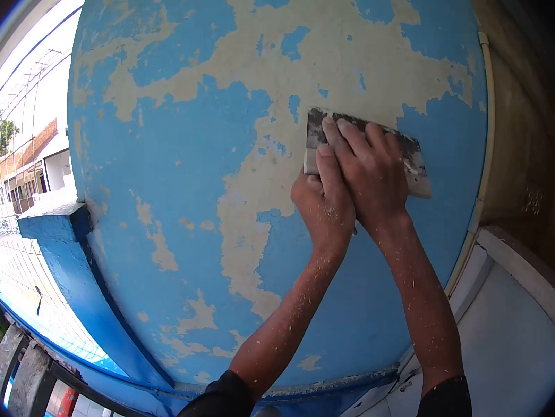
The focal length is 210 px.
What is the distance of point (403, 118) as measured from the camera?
0.955ft

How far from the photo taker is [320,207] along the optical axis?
0.228m

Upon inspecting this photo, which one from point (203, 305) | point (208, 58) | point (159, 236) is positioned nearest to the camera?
point (208, 58)

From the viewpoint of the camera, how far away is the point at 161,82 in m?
0.237

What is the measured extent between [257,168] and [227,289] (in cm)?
23.9

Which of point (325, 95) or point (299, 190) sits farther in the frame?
point (325, 95)

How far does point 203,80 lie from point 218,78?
0.022 m

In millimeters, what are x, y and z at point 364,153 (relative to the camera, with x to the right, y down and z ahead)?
(94, -60, 212)

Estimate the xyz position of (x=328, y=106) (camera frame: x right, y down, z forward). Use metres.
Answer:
(0.074, -0.149, 0.280)

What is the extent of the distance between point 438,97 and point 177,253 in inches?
22.28

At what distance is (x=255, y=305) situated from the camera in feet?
1.328

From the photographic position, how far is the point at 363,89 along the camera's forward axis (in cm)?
27.1

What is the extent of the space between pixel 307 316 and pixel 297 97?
0.300 m

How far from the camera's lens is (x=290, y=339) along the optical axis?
247 millimetres

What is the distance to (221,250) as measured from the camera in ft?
1.154

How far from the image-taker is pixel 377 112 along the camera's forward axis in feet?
0.938

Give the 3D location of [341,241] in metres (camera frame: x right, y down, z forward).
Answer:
(0.072, 0.037, 0.232)

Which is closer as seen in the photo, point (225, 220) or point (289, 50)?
point (289, 50)

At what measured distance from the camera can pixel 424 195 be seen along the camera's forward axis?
0.255 meters

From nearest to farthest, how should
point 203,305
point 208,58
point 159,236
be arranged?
point 208,58 → point 159,236 → point 203,305

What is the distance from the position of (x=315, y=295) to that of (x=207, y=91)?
0.308 meters

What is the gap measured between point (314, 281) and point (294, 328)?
7.3cm

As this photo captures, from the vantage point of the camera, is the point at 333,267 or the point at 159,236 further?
the point at 159,236
